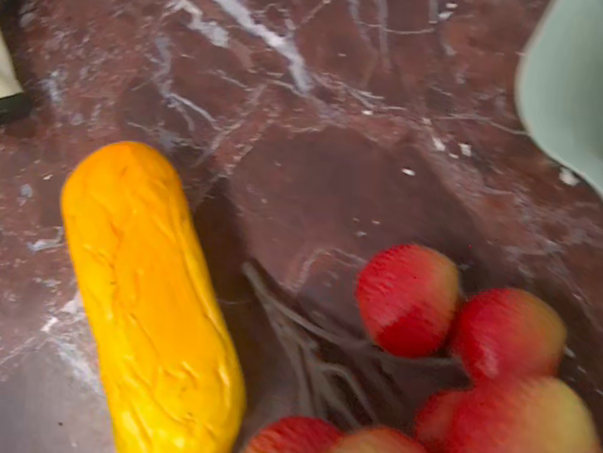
### From this photo, how wide is the red fruit at pixel (407, 284)?
3.4 cm

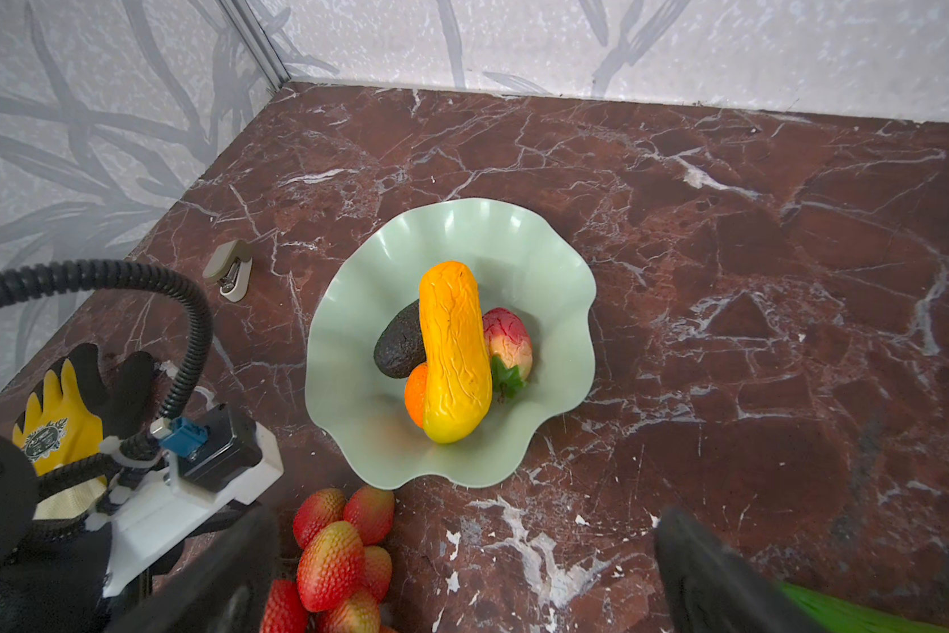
### From this photo, how wide is the pale green fruit bowl?
21.4 cm

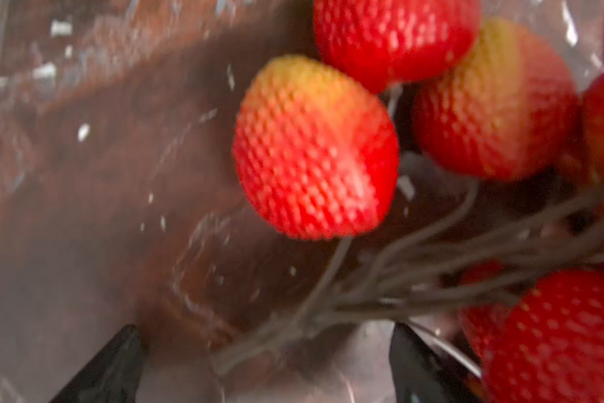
### From this photo, how wide is the red strawberry at pixel (314, 134)?
4.0 cm

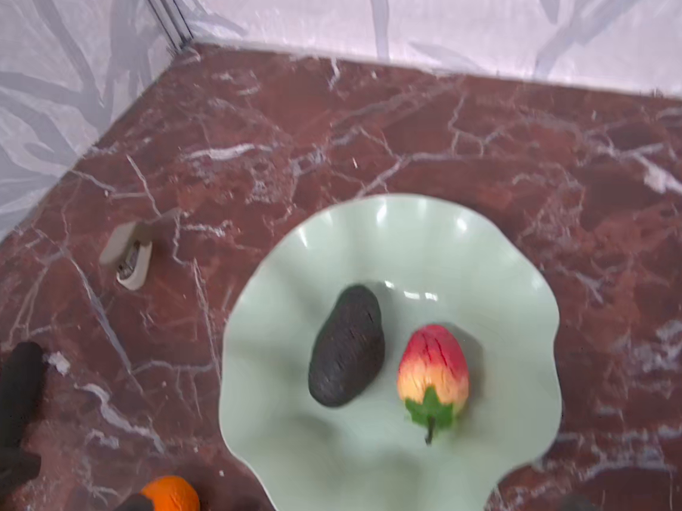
### From this photo, how wide is the dark avocado?
5.1 cm

